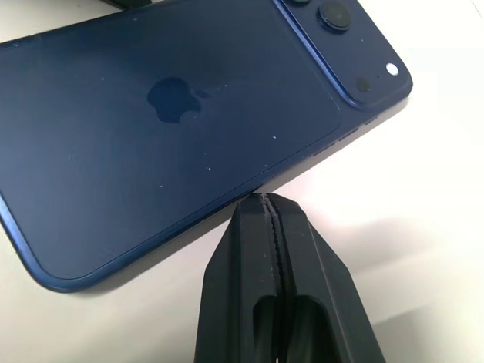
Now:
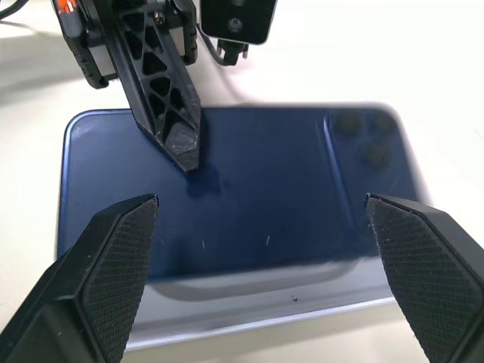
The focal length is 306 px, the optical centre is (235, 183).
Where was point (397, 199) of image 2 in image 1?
on the gripper
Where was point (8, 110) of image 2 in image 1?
out of view
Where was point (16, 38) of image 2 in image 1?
out of view
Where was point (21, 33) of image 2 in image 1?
out of view
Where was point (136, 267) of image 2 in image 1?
on the gripper
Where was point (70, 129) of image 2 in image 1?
out of view
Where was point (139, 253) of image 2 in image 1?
on the gripper
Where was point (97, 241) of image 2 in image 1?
on the gripper
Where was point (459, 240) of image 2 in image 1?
on the gripper
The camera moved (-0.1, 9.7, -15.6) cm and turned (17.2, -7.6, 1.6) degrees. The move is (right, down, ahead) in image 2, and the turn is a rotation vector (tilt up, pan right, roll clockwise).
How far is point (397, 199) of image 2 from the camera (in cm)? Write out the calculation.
Same point in image 1: it moves with the camera, so can't triangulate
Estimated depth ~ 8.9 cm
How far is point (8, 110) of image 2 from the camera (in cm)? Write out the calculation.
Same point in image 1: out of view, so can't triangulate
Estimated depth ~ 21.5 cm
